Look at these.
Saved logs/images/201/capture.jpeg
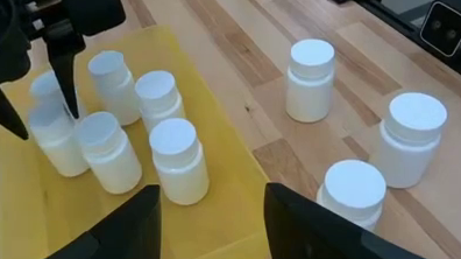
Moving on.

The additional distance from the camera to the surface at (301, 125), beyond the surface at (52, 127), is 6.9 centimeters.
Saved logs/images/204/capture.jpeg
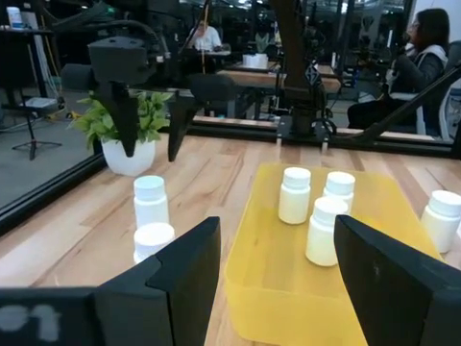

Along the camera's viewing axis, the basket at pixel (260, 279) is 32.8 centimeters out.
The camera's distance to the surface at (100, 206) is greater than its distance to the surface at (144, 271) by 39.2 centimeters.
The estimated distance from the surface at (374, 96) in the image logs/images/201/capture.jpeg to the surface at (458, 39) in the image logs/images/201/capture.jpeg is 9.0 centimeters.
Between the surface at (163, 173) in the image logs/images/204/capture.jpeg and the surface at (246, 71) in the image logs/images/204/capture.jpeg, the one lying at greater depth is the surface at (246, 71) in the image logs/images/204/capture.jpeg.
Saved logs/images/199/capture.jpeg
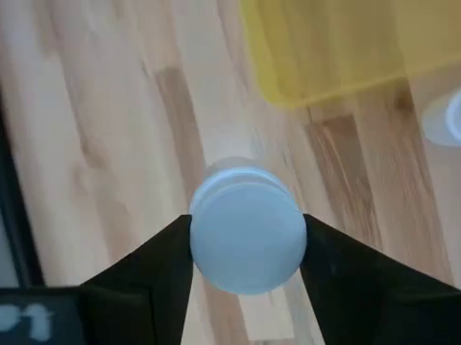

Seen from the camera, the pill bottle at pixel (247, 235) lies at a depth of 9.2 centimeters.
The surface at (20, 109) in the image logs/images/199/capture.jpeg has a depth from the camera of 33.9 centimeters.
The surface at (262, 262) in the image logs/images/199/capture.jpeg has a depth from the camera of 9.3 centimeters.
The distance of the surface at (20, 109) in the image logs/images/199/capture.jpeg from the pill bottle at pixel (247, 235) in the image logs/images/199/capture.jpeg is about 35.5 centimeters.
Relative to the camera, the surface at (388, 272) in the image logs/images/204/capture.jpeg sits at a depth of 6.8 centimeters.
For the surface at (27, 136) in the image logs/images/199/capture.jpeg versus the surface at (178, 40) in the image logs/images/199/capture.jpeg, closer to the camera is the surface at (178, 40) in the image logs/images/199/capture.jpeg.
